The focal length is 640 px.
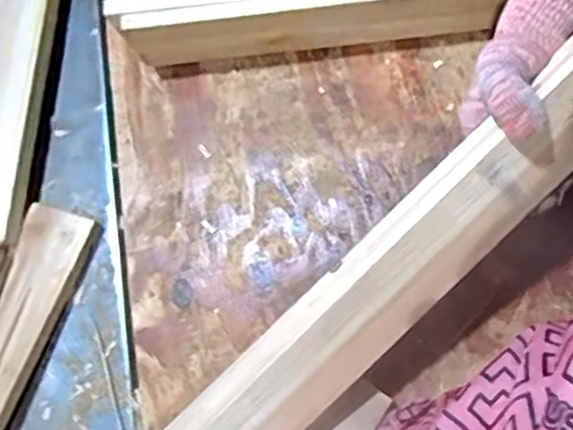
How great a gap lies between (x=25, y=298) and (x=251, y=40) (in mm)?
286

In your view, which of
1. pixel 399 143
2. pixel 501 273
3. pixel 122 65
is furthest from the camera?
pixel 122 65

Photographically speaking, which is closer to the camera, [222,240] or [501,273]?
[501,273]

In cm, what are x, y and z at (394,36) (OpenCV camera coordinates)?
(9.8, -15.8, 57.0)

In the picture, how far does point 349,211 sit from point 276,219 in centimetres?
6.2

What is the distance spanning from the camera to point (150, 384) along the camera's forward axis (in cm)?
52.8

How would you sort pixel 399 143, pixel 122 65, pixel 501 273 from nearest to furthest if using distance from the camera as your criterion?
pixel 501 273 → pixel 399 143 → pixel 122 65

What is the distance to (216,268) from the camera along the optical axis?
1.802ft

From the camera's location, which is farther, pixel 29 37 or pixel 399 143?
pixel 29 37

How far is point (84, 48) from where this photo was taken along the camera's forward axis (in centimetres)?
65.2

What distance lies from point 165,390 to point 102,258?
0.13m

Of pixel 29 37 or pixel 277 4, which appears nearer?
pixel 277 4

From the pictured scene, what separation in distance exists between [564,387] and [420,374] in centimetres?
28.5

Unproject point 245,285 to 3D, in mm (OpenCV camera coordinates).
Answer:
(-31, 59, 538)

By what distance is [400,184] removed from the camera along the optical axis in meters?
0.54

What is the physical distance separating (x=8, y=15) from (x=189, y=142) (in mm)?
228

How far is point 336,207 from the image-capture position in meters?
0.55

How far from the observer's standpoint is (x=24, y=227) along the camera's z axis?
587 mm

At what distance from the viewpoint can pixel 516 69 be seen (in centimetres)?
40.3

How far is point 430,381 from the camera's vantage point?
48.9cm

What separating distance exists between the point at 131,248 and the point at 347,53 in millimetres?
254

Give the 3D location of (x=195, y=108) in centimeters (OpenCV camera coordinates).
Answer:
(-7.5, -9.2, 59.3)

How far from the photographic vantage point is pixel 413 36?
57.1 centimetres
